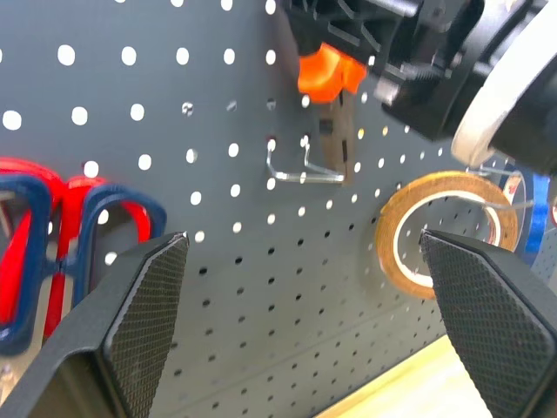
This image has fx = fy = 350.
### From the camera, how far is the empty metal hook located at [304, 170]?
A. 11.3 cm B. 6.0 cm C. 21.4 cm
C

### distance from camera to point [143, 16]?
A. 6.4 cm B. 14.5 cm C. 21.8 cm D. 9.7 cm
B

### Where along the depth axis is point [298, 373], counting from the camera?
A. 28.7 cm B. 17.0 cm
A

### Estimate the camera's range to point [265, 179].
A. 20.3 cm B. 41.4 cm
A

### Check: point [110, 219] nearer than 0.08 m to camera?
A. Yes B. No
B

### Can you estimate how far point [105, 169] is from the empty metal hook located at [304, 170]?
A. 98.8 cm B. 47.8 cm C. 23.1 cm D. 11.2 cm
D

